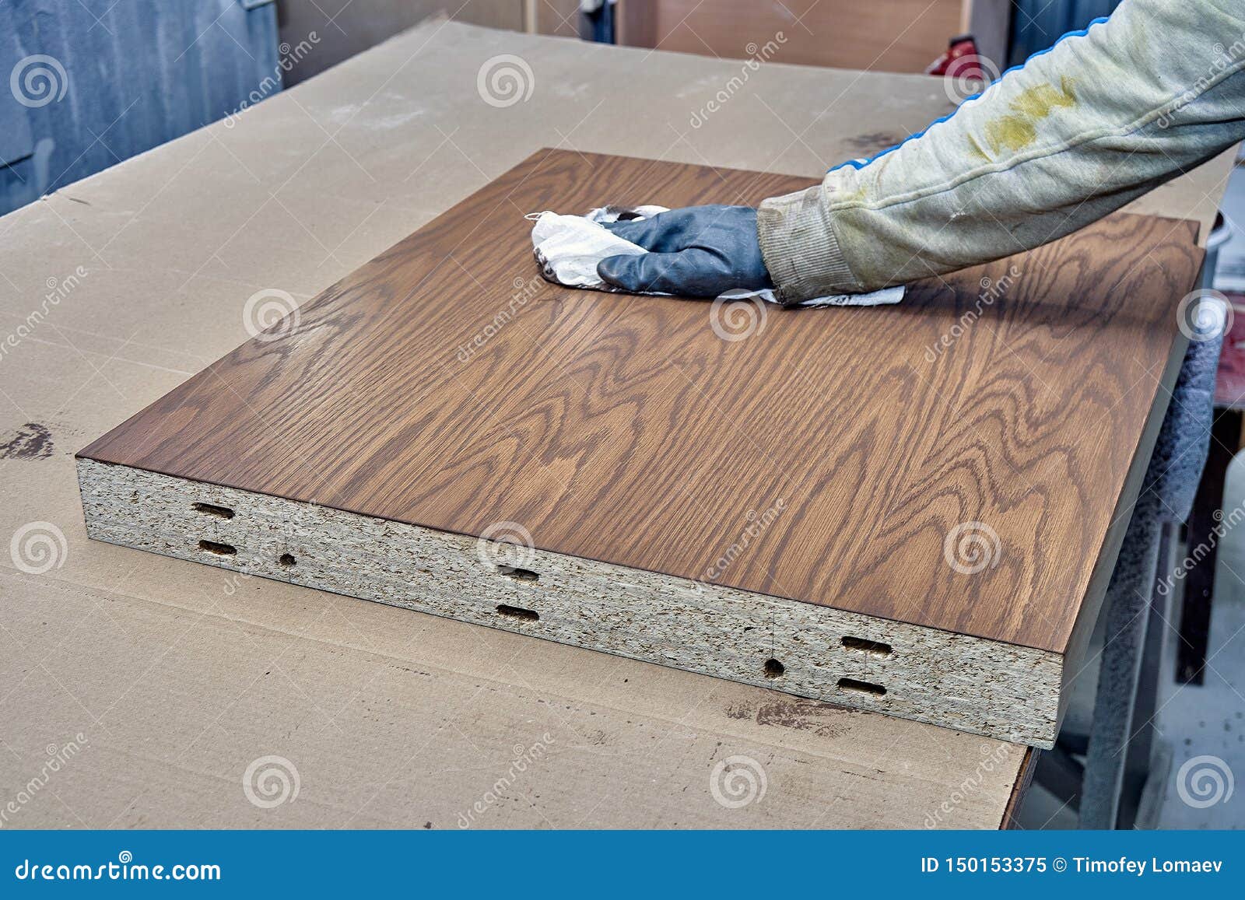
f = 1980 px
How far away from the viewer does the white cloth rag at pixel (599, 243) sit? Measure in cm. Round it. The camera is 175 cm from the white cloth rag at pixel (599, 243).
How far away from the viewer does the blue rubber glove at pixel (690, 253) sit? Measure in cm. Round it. The camera is 171 cm from the blue rubber glove at pixel (690, 253).
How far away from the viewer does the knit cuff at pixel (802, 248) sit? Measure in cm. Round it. The camera is 168 cm from the knit cuff at pixel (802, 248).
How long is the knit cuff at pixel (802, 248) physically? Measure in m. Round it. I make the knit cuff at pixel (802, 248) about 0.09 m.
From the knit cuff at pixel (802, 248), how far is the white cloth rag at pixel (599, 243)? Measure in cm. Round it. I'd say 19 cm.
